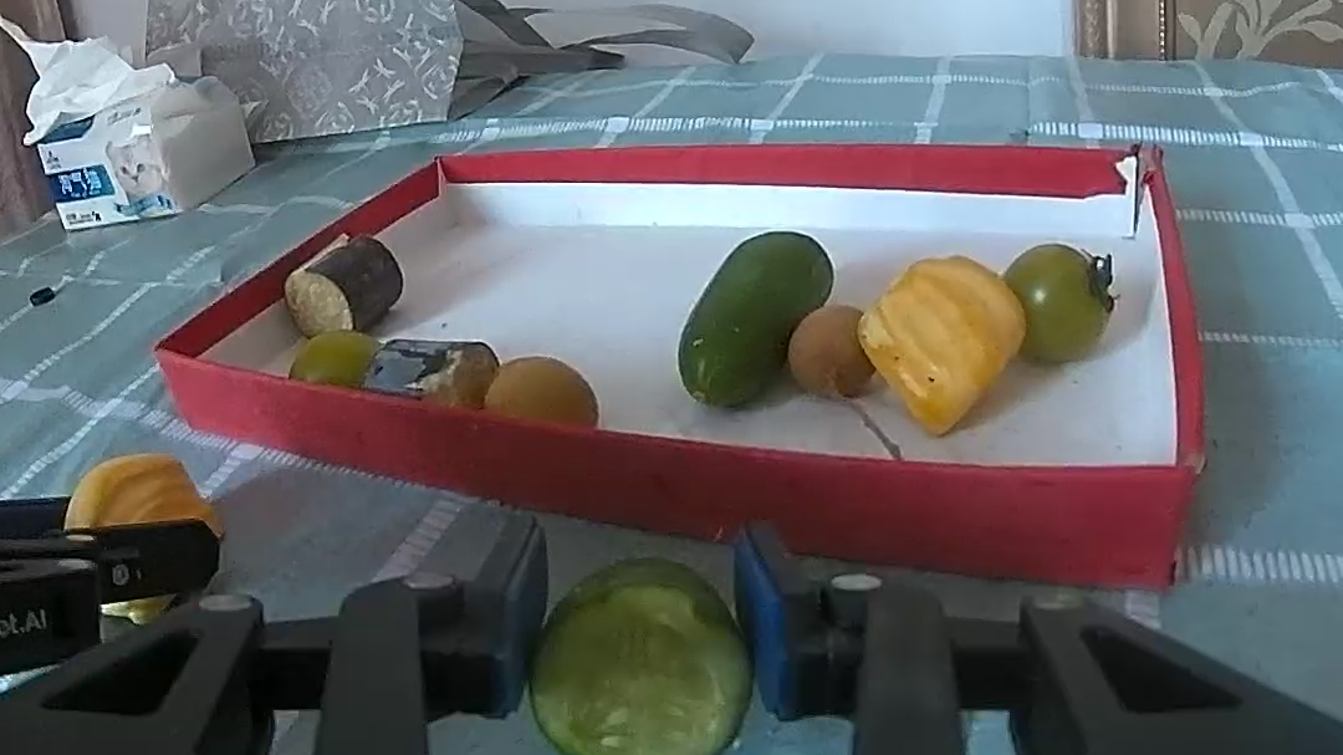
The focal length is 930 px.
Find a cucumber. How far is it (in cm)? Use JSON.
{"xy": [766, 281], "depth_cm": 27.6}
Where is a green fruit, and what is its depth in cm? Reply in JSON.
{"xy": [1056, 281], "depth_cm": 24.2}
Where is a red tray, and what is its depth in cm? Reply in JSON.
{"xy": [566, 253], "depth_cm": 38.4}
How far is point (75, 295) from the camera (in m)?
0.456
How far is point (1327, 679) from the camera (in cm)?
14.2
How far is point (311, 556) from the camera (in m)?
0.237
